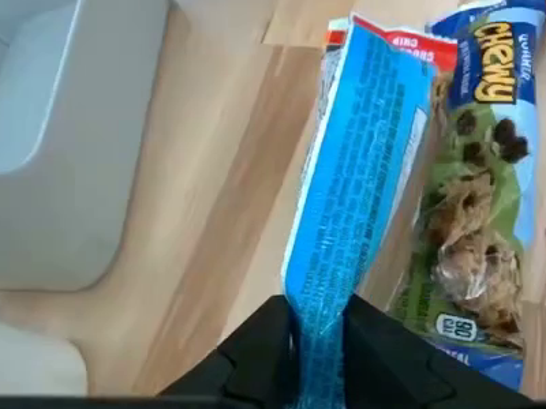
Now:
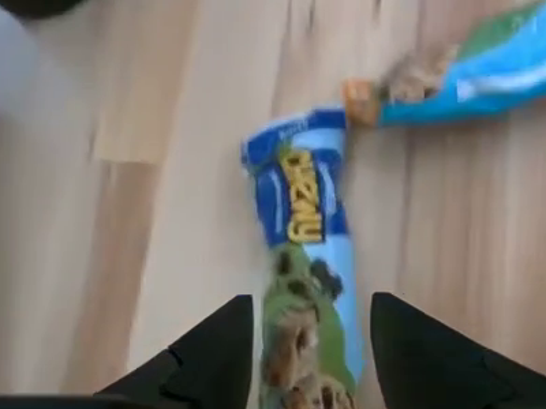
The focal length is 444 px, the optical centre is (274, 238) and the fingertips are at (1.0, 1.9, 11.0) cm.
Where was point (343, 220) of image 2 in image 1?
[533, 91]
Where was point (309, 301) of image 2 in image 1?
[481, 168]
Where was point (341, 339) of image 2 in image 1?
[515, 206]
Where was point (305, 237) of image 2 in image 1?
[494, 98]
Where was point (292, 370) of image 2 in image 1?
[456, 226]
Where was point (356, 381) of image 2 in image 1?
[525, 248]
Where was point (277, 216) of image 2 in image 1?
[464, 80]
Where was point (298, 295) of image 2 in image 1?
[469, 162]
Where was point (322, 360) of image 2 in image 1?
[492, 219]
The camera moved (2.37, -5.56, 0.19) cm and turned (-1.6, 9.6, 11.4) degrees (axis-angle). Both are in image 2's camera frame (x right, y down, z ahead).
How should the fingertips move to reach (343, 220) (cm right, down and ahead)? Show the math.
Same point in image 1: (533, 91)
Lens distortion: small
With the camera's turn undone = (533, 91) rotated by (1.6, -9.6, -11.4) degrees = (412, 50)
Parallax in y = 50 - 220 = -170 px
Pixels from centre = 50 - 238 = -188 px
Depth = (focal length · move down - pixels from centre · move ahead) / parallax = (444 · (-5.56) - (-188) · 0.19) / (-170) = (-2468.64 - (-35.72)) / (-170) = -2432.92 / (-170) = 14.3 cm
Right of the camera = (x - centre x) · depth / focal length = (343 - 274) · 14.3 / 444 = 2.2 cm
Down from the camera = (y - centre y) · depth / focal length = (220 - 238) · 14.3 / 444 = -0.6 cm
From the fingertips = (right, down, depth) - fingertips = (2.2, -0.6, 14.3) - (1.0, 1.9, 11.0) = (1.2, -2.5, 3.3) cm
Would the fingertips close on that exact spot? no
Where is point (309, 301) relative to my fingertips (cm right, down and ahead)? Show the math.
Same point in image 1: (481, 168)
Lens distortion: small
With the camera's turn undone = (481, 168) rotated by (1.6, -9.6, -11.4) degrees = (380, 129)
Parallax in y = 129 - 301 = -172 px
Pixels from centre = 129 - 238 = -109 px
Depth = (focal length · move down - pixels from centre · move ahead) / parallax = (444 · (-5.56) - (-109) · 0.19) / (-172) = (-2468.64 - (-20.71)) / (-172) = -2447.93 / (-172) = 14.2 cm
Right of the camera = (x - centre x) · depth / focal length = (309 - 274) · 14.2 / 444 = 1.1 cm
Down from the camera = (y - centre y) · depth / focal length = (301 - 238) · 14.2 / 444 = 2.0 cm
From the fingertips = (right, down, depth) - fingertips = (1.1, 2.0, 14.2) - (1.0, 1.9, 11.0) = (0.1, 0.1, 3.2) cm
Would the fingertips close on that exact spot? no
